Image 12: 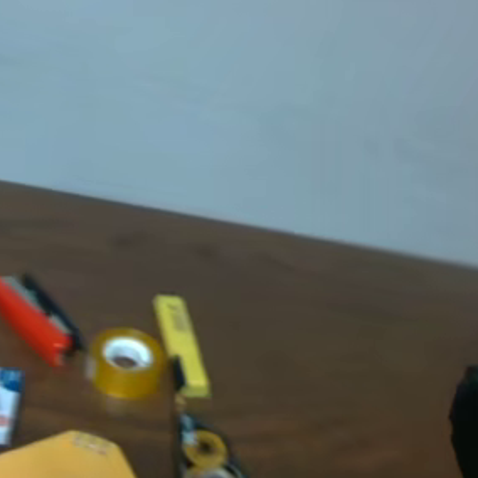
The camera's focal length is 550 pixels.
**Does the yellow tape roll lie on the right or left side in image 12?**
Left

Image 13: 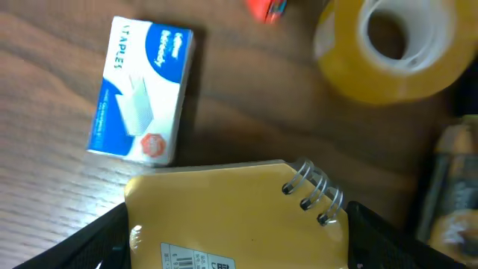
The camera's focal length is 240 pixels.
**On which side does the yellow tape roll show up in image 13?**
Right

